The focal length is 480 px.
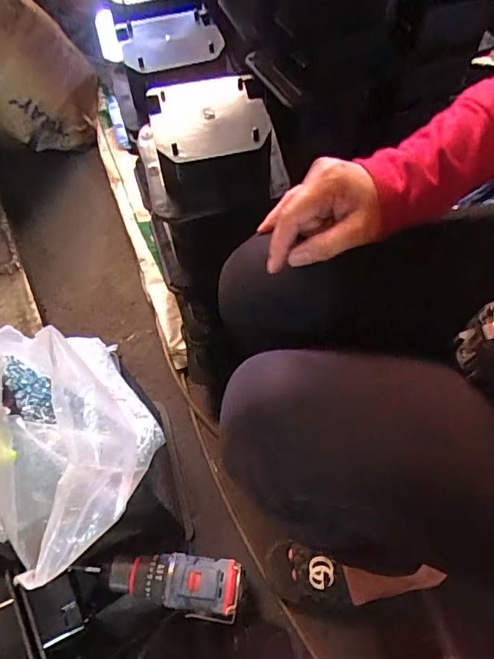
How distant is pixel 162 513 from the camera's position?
712 millimetres

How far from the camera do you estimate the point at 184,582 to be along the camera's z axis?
48.5 cm

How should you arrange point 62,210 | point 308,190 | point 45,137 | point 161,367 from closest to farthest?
1. point 308,190
2. point 161,367
3. point 45,137
4. point 62,210

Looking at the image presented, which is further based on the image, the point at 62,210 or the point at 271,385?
the point at 62,210

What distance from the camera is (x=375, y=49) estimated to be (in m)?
0.63

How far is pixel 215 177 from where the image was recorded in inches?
19.64

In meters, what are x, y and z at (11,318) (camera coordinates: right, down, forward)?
(-0.436, -0.016, 0.897)

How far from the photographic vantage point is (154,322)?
94.1 cm

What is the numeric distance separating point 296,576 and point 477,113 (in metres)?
0.60

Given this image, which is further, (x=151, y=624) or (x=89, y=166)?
(x=89, y=166)

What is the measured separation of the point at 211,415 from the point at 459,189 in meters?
0.54

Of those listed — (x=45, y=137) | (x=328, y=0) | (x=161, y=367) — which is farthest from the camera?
(x=45, y=137)

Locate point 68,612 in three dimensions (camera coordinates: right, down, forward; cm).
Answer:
(-23.1, 36.6, 57.9)

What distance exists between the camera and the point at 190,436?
2.647ft

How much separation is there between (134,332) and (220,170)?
1.752ft

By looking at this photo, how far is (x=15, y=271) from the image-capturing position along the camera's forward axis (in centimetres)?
96.9

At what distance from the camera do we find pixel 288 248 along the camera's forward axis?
0.40 meters

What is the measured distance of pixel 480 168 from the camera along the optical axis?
40.0cm

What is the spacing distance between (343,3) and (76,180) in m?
1.00

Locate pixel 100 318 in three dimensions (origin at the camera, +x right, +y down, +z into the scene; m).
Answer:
(-0.296, -0.018, 0.979)

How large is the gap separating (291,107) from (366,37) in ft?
0.38

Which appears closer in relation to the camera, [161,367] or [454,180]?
[454,180]

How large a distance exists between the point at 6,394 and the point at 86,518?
0.507 feet
